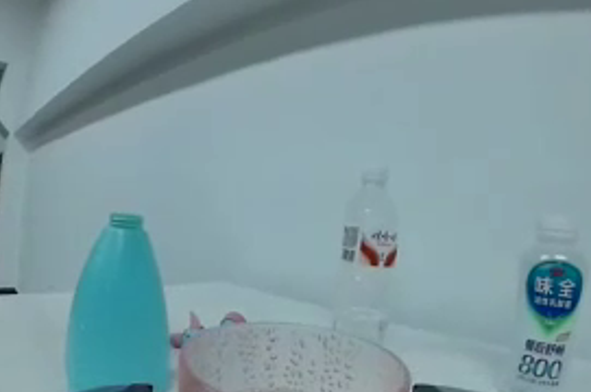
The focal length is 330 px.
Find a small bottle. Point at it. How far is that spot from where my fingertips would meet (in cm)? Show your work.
Where the fingertips would meet: pixel (260, 381), depth ≈ 10.7 cm
Small bottle: pixel (369, 231), depth ≈ 36.3 cm
Ahead = object depth - fingertip depth = 36.3 - 10.7 = 25.6 cm
Right of the fingertips ≈ 10.7 cm
Down from the fingertips ≈ -4.9 cm
Straight-line distance = √(ahead² + right² + down²) = √(25.6² + 10.7² + (-4.9)²) = 28.2 cm
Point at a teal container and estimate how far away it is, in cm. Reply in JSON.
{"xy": [116, 338], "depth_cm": 20.9}
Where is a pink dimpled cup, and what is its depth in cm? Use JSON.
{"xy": [275, 390], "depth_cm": 10.7}
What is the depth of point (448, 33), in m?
0.505
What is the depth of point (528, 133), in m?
0.429
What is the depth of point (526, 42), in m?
0.424
